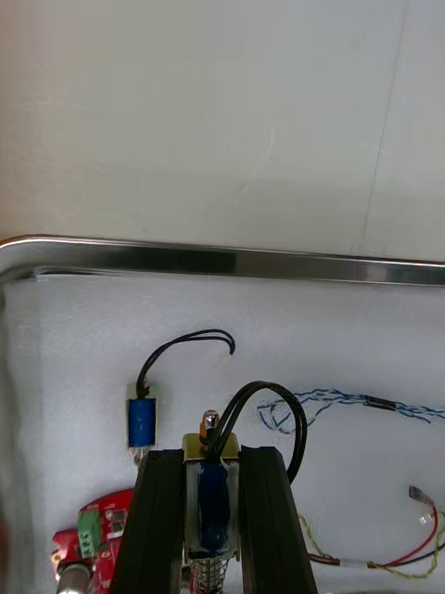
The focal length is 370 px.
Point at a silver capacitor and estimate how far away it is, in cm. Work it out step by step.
Location: (76, 578)
Edges: (60, 578), (89, 578)
Size in the image = 89 - 60 = 29 px
Physical size ≈ 1.5 cm
Distance from the camera = focal length * physical size / size in the image = 370 * 1.5 / 29 = 19.1 cm
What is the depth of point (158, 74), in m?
0.152
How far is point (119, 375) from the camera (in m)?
0.182
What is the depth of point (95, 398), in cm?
18.3
